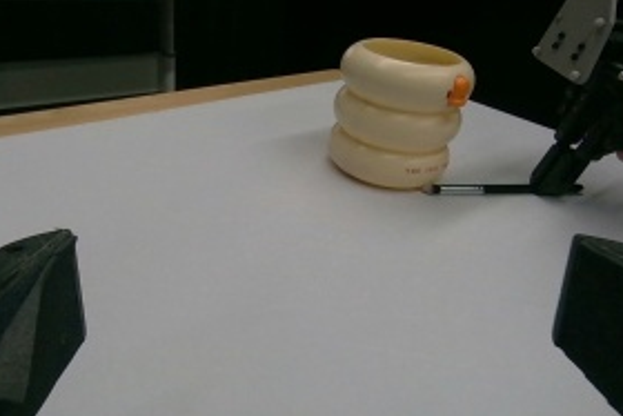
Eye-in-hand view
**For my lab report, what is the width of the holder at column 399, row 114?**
Close to 96 mm.

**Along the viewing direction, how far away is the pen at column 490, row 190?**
404 mm.

